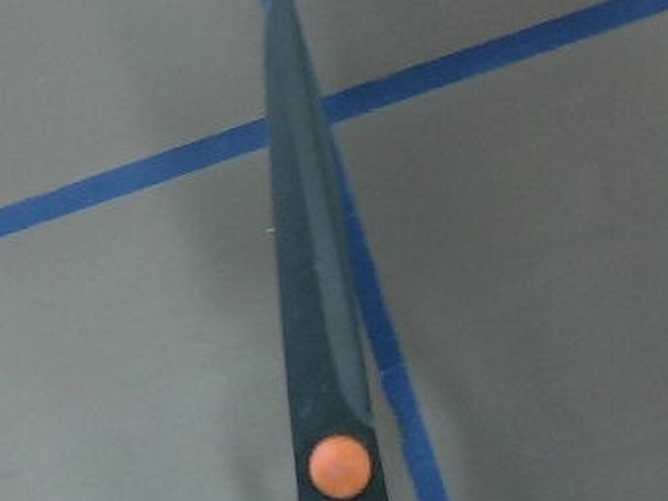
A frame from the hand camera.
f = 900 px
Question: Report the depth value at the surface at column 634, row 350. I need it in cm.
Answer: 31.8

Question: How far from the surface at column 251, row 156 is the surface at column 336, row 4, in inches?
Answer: 2.4

